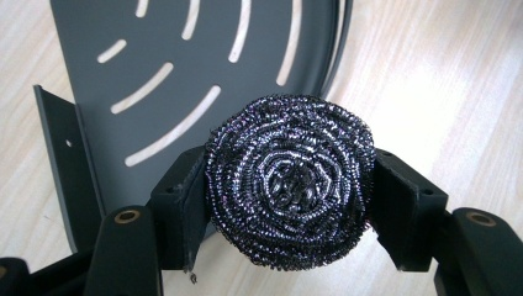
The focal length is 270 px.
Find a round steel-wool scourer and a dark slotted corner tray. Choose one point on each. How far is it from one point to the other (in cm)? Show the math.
Round steel-wool scourer: at (291, 156), depth ≈ 8.3 cm
Dark slotted corner tray: at (96, 22), depth ≈ 20.6 cm
Offset across the image ≈ 16.9 cm
Depth offset = 20.6 - 8.3 = 12.3 cm
Distance = √(offset across the image² + depth offset²) = √(16.9² + 12.3²) = 20.9 cm
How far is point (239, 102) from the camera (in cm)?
19.9
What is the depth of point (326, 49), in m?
0.21
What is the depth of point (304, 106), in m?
0.09
